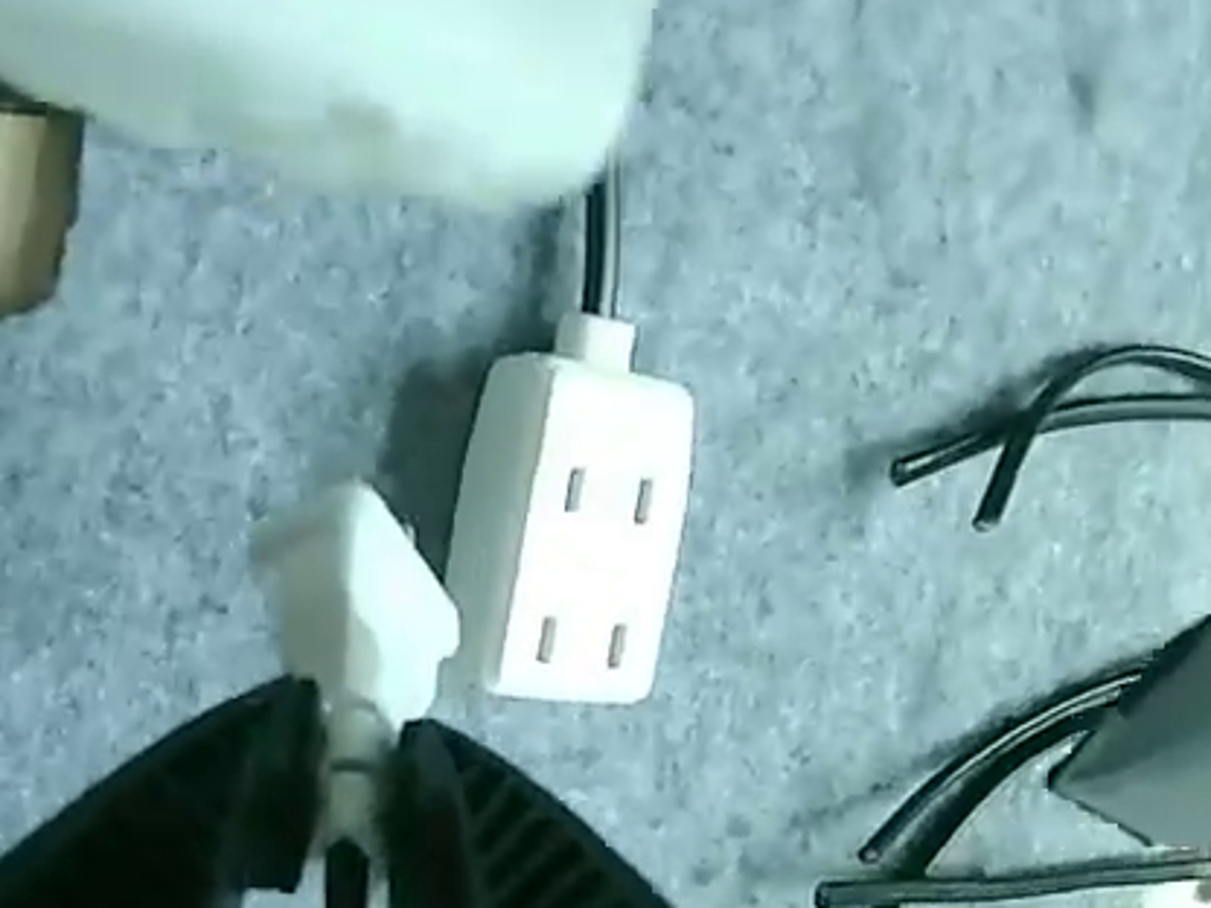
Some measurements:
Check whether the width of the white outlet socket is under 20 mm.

no

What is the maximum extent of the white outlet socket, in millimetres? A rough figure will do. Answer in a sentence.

It's 51 mm long.

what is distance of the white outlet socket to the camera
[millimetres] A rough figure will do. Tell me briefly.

Estimated at 179 mm.

